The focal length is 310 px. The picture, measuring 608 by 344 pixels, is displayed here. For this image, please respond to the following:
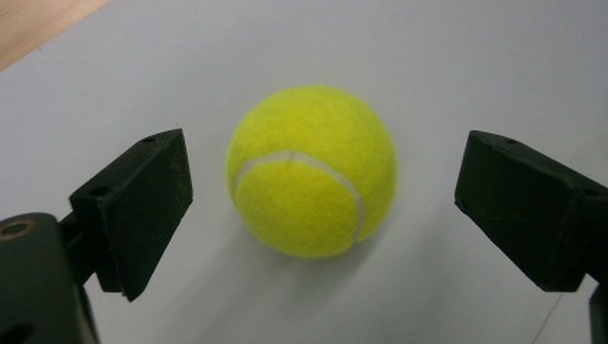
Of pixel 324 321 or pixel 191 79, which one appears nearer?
pixel 324 321

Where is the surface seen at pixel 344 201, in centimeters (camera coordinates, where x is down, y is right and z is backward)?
(0.9, 1.3, -9.8)

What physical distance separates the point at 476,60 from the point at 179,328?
0.214 metres

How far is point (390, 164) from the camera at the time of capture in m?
0.109

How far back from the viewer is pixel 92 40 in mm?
190

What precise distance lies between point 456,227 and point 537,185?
86 millimetres

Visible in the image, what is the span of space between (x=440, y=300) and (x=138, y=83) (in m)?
0.195

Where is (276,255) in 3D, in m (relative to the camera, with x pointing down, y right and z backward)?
(0.039, -0.012, -0.144)

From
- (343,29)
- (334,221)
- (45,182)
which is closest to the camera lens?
(334,221)

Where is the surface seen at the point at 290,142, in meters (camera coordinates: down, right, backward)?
(-0.009, -0.004, -0.097)

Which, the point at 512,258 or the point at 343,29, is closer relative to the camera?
the point at 512,258

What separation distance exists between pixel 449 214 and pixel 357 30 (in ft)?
0.399

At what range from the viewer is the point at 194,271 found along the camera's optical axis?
14.2 centimetres

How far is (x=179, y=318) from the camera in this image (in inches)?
5.30

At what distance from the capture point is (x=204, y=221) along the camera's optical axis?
150 millimetres

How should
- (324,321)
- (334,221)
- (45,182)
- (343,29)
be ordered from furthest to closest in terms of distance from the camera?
(343,29) > (45,182) > (324,321) > (334,221)

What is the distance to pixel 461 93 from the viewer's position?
0.580 feet

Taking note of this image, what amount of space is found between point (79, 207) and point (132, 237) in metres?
0.013

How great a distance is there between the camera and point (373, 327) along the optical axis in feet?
0.440

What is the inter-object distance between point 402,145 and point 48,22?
26.2 centimetres

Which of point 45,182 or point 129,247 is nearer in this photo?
point 129,247

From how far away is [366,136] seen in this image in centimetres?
10.2

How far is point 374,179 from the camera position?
102 mm
